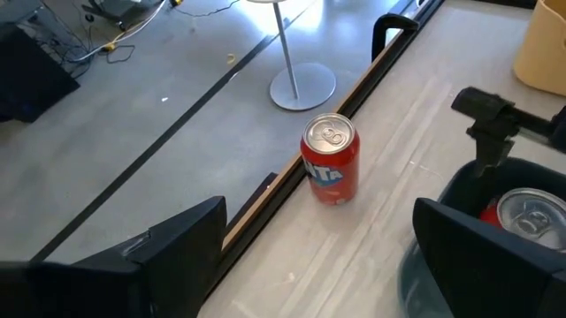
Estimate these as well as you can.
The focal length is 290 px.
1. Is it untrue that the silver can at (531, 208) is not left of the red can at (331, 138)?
no
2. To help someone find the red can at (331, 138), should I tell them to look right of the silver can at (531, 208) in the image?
no
